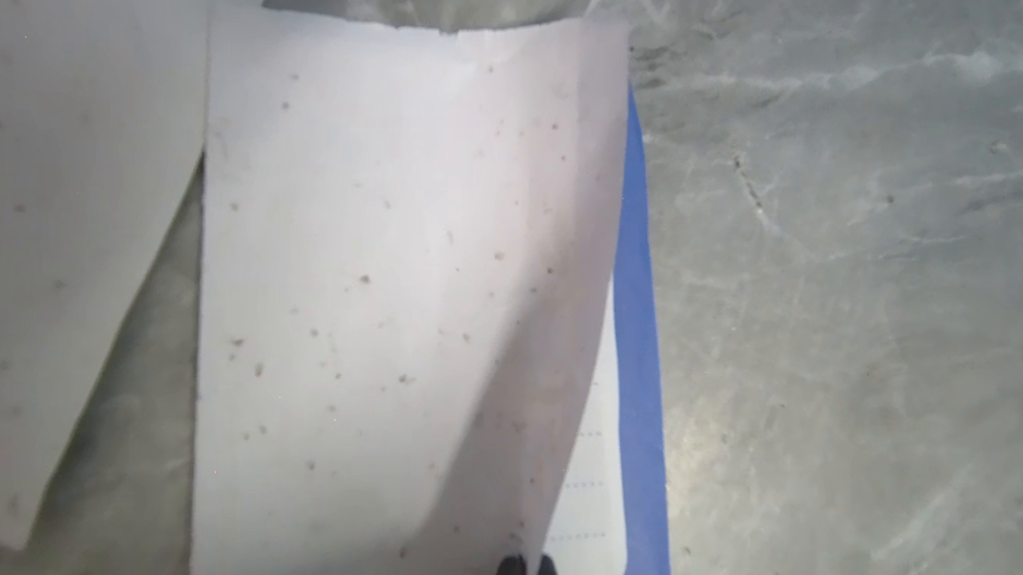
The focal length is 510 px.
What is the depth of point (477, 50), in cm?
10.7
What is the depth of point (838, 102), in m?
0.13
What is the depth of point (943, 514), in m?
0.12
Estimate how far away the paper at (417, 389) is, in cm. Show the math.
Physical span ≈ 7.1 cm
Opposite edges: (199, 382), (587, 396)
Span in pixels = √((587 - 199)² + (396 - 382)²) = 388 px
Distance = focal length · physical span / span in pixels = 510 · 7.1 / 388 = 9.3 cm
